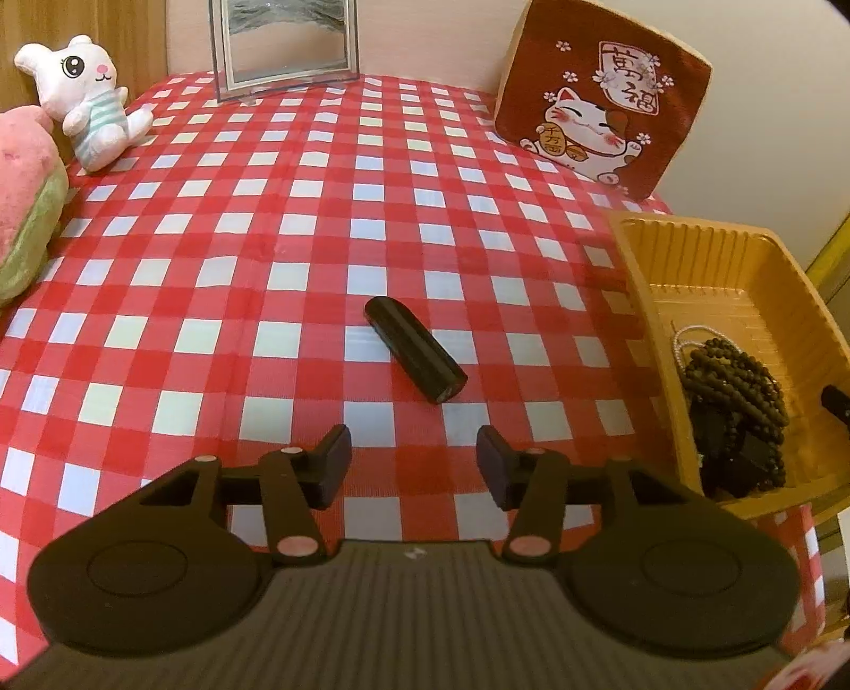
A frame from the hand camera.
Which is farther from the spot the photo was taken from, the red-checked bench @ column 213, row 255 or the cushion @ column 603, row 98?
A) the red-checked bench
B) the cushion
B
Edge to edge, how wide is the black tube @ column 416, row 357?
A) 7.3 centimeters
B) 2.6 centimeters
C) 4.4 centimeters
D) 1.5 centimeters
B
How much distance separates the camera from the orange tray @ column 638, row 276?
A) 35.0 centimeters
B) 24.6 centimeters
B
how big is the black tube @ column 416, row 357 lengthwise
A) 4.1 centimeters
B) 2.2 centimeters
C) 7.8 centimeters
C
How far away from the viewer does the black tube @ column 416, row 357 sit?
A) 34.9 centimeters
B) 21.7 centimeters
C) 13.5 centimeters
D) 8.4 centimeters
B
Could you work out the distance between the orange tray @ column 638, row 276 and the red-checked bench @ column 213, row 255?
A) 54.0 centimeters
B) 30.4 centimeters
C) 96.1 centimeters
B
